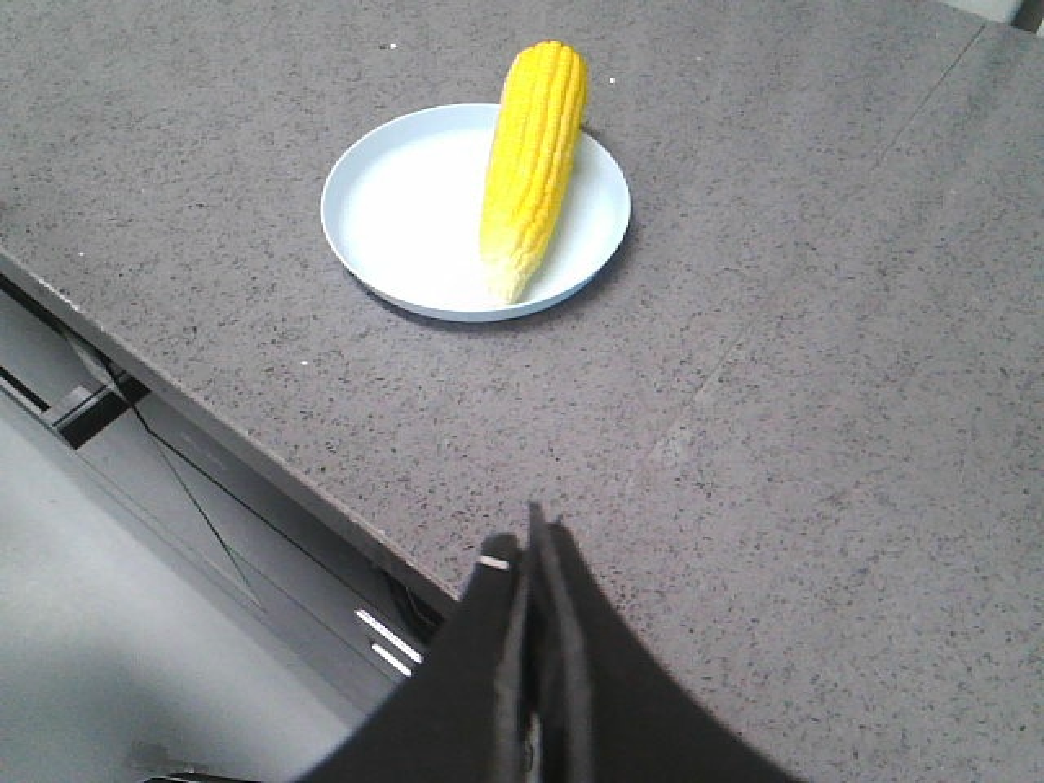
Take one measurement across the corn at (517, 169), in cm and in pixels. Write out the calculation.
Actual size ≈ 4.6 cm
Edges: (490, 164), (568, 179)
Size in pixels = √((568 - 490)² + (179 - 164)²) = 79 px
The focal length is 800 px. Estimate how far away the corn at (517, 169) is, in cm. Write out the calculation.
Depth = focal length · actual size / size in pixels = 800 · 4.6 / 79 = 46.6 cm
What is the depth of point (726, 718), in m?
0.326
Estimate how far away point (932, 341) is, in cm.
44.6
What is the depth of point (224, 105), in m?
0.566
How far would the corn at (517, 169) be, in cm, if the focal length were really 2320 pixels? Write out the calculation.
Depth = focal length · actual size / size in pixels = 2320 · 4.6 / 79 = 135.1 cm
